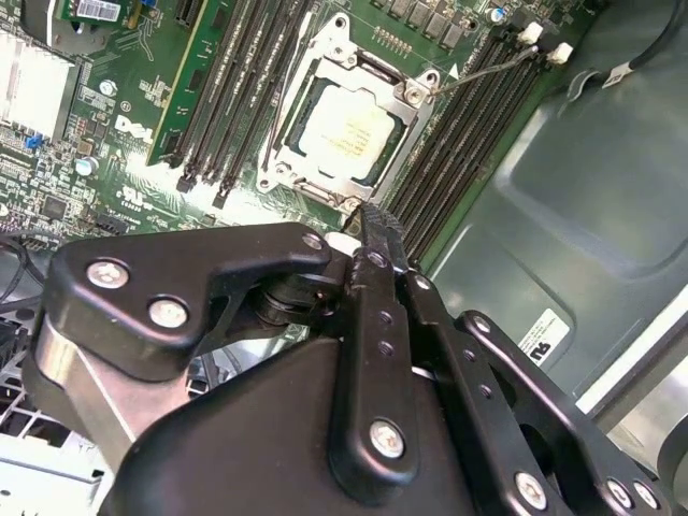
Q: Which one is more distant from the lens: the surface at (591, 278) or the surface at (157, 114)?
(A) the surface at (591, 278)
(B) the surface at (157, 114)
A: B
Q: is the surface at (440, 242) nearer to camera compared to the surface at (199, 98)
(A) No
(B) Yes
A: A
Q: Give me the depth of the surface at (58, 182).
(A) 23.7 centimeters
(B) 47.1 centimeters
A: A
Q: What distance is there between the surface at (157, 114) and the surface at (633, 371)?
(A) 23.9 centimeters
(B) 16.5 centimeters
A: A
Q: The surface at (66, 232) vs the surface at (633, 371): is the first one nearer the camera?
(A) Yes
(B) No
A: B
